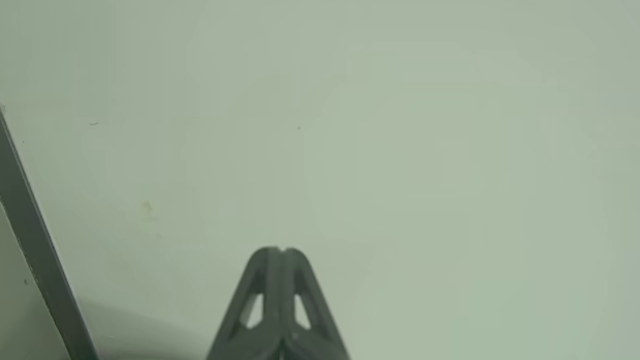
which is nearer, point <161, 128> or point <357, 17>
Point <357, 17>

What's the camera depth reading for point <148, 110>? A rough figure will do.
420 mm

depth of point <369, 55>
A rough figure will do.
373 mm

Guess how far point <203, 64> is from the lens. A rough figure will do.
396 mm

